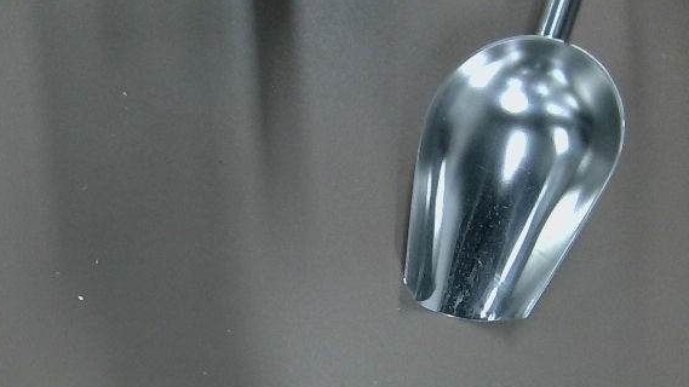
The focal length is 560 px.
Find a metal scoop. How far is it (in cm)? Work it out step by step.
Position in the image: (509, 184)
Edges: (430, 309), (572, 45)
Apparent size = √((572 - 430)² + (309 - 45)²) = 300 px
Physical size ≈ 14.7 cm
Depth = focal length · physical size / apparent size = 560 · 14.7 / 300 = 27.4 cm
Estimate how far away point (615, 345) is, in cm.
32.1
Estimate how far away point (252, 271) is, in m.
0.321
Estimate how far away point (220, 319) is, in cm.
32.4
